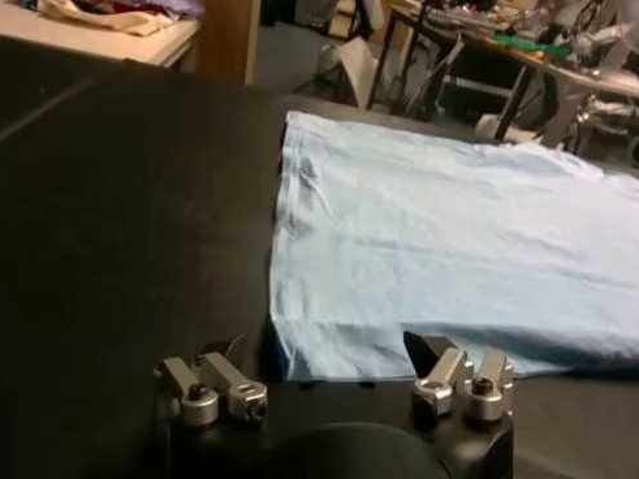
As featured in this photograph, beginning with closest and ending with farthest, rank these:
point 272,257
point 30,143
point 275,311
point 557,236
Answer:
1. point 275,311
2. point 272,257
3. point 30,143
4. point 557,236

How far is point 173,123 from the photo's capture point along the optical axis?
1.506ft

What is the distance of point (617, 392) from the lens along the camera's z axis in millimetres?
277

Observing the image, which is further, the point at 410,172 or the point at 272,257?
the point at 410,172

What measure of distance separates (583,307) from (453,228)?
12.2cm

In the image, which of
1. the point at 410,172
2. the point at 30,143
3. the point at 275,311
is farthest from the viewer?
the point at 410,172

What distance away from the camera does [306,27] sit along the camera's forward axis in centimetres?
571.8

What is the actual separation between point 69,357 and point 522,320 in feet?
0.933

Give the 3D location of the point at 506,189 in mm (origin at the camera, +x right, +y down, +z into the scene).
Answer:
(221, -59, 509)

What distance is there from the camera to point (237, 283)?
278 mm

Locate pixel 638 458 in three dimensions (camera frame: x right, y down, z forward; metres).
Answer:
(0.177, 0.122, 0.239)

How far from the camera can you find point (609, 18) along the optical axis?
2412 mm

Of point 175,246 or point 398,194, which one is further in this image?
point 398,194

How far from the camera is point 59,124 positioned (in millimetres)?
401

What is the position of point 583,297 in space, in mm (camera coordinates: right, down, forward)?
(214, 47, 349)

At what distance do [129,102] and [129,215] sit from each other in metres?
0.230

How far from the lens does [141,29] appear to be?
71.5 cm

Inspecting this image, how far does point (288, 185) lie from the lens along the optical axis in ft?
1.294

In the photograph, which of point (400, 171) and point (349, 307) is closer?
point (349, 307)

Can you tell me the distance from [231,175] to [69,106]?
20.1 cm

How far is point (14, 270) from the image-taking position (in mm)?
241

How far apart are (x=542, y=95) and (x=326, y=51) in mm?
1831

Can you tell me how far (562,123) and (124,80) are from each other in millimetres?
1711
